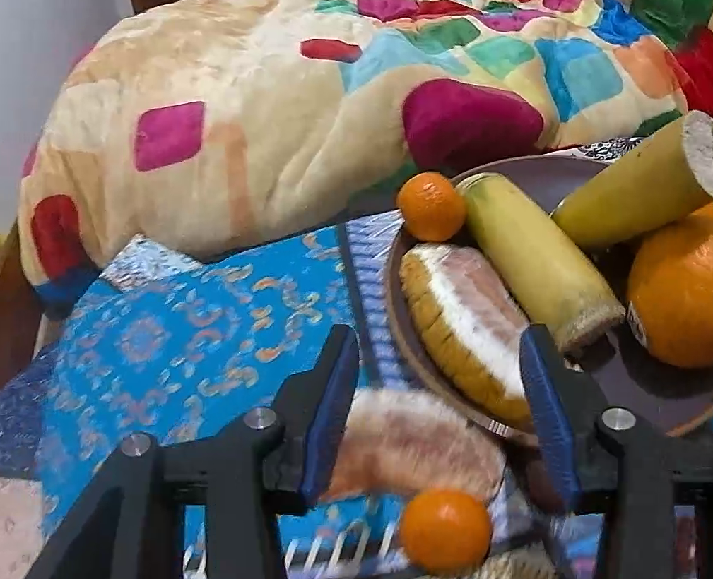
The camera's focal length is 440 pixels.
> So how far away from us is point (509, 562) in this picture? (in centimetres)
Roughly 13.6cm.
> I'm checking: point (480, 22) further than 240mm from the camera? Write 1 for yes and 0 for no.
1
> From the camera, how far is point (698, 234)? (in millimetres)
Roughly 128mm.
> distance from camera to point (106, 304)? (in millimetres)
Roughly 258mm.
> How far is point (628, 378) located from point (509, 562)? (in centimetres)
Roughly 9.6cm.
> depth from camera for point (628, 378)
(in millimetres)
Roughly 163mm.
